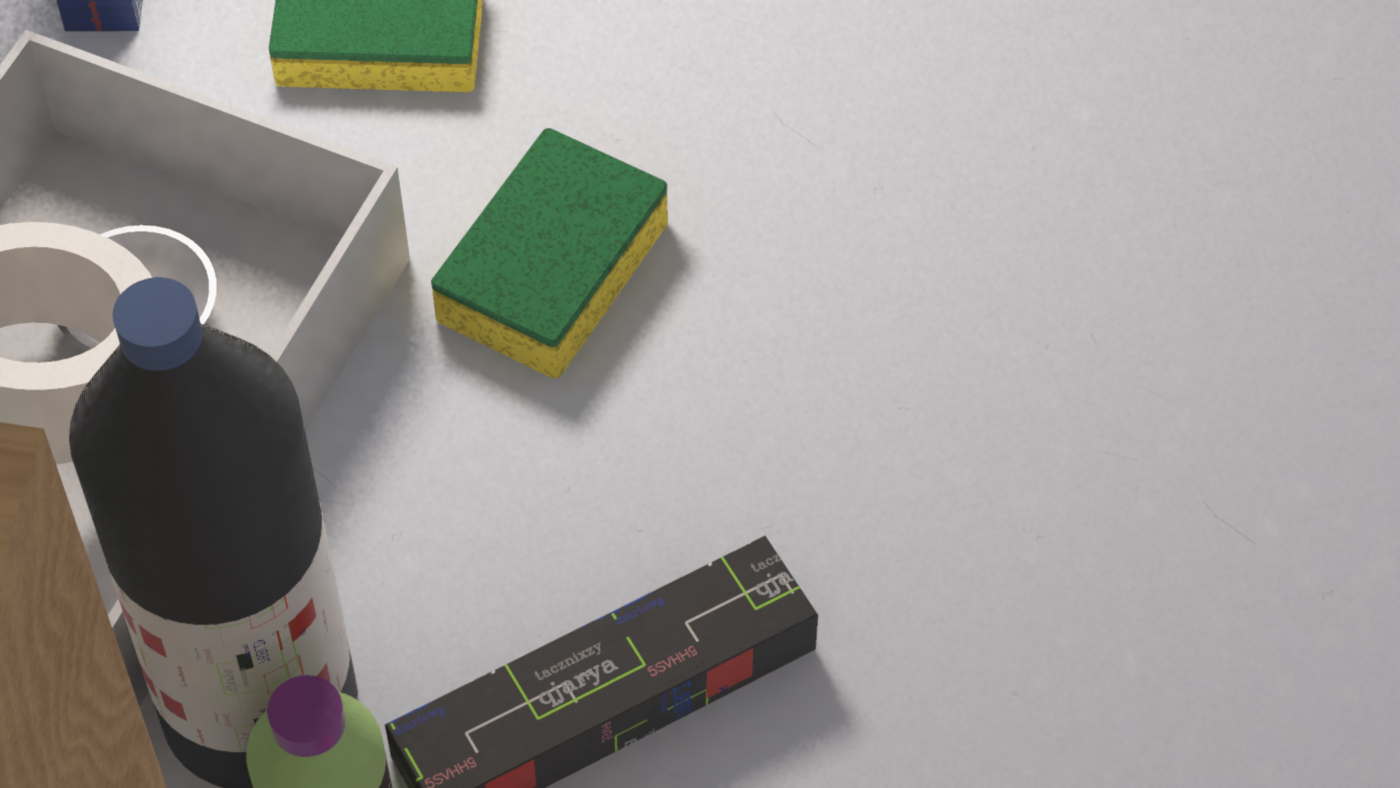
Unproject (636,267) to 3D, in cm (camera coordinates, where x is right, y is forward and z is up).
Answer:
(-3.1, 147.7, 6.1)

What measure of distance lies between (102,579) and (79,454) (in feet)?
0.82

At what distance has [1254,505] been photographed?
1.41 meters

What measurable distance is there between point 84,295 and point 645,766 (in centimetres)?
34.1

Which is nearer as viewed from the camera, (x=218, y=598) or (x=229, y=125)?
(x=218, y=598)

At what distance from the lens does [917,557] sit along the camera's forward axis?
139.5cm

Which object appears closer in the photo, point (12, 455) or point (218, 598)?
point (12, 455)

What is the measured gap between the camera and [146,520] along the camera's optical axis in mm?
1135

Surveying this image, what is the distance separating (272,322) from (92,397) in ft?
1.07

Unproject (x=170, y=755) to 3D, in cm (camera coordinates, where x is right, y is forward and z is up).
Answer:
(-23.3, 134.1, -15.9)

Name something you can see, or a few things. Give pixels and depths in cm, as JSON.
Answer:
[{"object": "bottle", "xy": [316, 740], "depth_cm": 120.8}, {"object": "sponge", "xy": [550, 252], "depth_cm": 144.4}]

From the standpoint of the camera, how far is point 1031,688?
1.36 meters

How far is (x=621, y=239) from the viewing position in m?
1.45

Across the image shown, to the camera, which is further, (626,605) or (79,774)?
(626,605)

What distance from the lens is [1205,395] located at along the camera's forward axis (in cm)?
144.2

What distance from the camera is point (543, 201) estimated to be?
1.46m

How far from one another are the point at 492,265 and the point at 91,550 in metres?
0.23

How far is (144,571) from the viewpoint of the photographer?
1172mm
